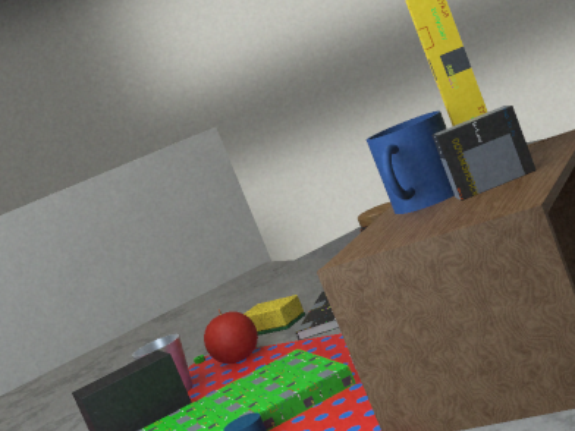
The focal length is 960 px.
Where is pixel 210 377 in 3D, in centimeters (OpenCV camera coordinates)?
(-11.4, 24.0, 141.8)

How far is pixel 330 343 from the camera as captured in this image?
1.34m

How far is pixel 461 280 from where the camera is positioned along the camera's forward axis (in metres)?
0.84

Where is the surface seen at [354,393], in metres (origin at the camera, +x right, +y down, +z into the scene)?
(0.077, 0.205, 1.098)

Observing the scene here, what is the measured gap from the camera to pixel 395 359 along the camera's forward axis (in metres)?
0.89

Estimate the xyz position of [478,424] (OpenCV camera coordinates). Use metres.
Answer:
(0.176, 0.192, 0.873)

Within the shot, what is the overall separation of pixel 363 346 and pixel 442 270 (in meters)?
0.11

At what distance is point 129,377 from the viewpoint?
1.24 meters

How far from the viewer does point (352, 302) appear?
2.920 feet

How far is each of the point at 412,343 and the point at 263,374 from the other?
0.40 meters

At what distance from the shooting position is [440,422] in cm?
88.9

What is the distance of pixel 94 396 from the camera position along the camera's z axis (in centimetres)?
121.6

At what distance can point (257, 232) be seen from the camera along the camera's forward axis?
2.20m

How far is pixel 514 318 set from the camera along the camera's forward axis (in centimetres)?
83.0

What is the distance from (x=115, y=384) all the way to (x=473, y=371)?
539 mm

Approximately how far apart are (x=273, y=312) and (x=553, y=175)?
0.71 m

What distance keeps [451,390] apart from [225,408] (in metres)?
0.37

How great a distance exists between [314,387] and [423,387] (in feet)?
0.81
